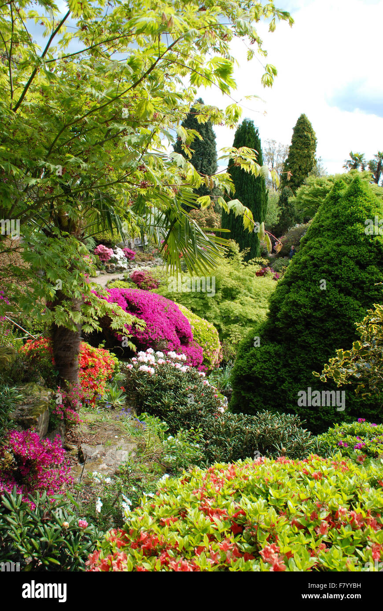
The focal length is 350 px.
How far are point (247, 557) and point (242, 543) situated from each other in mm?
89

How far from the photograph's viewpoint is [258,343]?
5.16 metres

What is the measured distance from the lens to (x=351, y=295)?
4680 mm

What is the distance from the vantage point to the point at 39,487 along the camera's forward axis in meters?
2.83

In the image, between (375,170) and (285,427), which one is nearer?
(285,427)

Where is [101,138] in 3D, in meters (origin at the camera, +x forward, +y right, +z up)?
(2.70, -0.70, 1.29)

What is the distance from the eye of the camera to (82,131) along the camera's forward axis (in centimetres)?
265

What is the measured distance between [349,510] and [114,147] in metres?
2.85

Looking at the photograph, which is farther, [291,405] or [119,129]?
[291,405]

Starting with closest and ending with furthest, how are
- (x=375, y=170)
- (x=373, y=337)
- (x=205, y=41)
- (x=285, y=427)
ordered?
(x=205, y=41), (x=373, y=337), (x=285, y=427), (x=375, y=170)

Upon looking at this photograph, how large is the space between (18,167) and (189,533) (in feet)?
9.16

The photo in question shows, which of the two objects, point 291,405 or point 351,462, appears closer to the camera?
point 351,462

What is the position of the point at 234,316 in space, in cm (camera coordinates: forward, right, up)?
(948, 116, -29)

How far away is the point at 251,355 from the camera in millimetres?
5090

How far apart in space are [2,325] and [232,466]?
3.06 m

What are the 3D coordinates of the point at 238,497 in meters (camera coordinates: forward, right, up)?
(2.07, 0.28, -1.14)

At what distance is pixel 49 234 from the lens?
3.80 metres

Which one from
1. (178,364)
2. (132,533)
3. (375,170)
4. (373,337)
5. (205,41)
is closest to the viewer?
(132,533)

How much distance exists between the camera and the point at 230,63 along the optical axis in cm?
216

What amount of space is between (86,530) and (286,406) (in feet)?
10.7

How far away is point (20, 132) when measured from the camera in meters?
2.38

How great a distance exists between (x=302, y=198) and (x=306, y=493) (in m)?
24.4

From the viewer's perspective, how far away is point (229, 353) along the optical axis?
9320mm
